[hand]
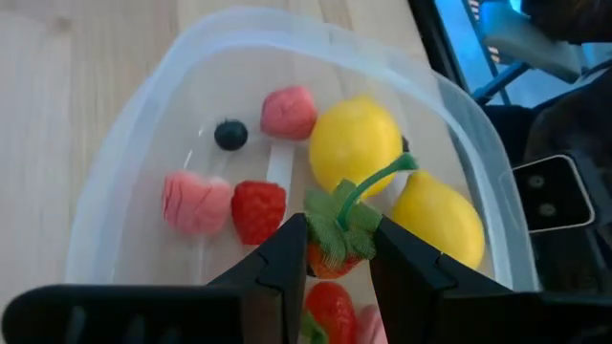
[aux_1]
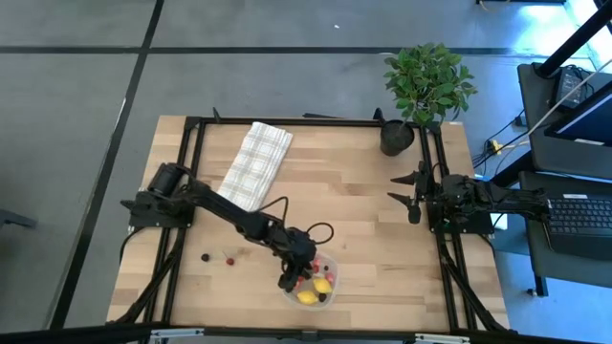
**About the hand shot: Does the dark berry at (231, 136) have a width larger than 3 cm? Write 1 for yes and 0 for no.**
0

